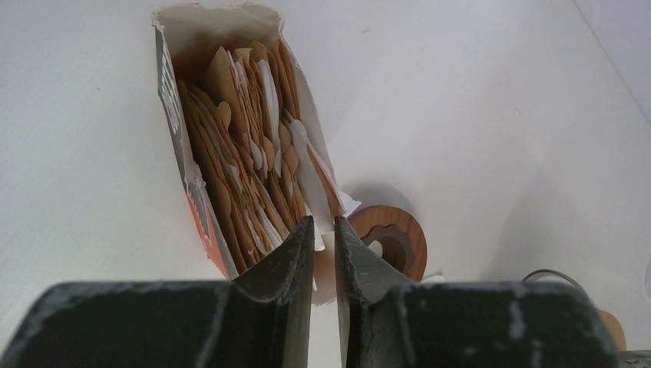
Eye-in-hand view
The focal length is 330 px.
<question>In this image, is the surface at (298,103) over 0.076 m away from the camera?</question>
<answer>yes</answer>
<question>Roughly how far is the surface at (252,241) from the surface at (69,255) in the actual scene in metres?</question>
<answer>0.160</answer>
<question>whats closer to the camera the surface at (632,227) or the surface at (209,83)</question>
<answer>surface at (209,83)</answer>
